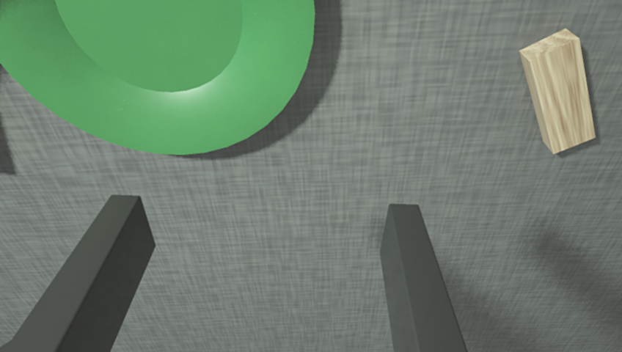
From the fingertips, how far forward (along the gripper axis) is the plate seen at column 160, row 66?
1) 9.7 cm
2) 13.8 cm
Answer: 1
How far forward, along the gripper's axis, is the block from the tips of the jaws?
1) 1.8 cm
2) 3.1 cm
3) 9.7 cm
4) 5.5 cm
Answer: 3
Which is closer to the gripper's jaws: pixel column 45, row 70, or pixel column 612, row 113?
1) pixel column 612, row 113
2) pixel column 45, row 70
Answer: 2
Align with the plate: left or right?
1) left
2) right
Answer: 1
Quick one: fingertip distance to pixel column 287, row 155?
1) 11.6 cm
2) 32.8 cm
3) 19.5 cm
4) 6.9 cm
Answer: 1
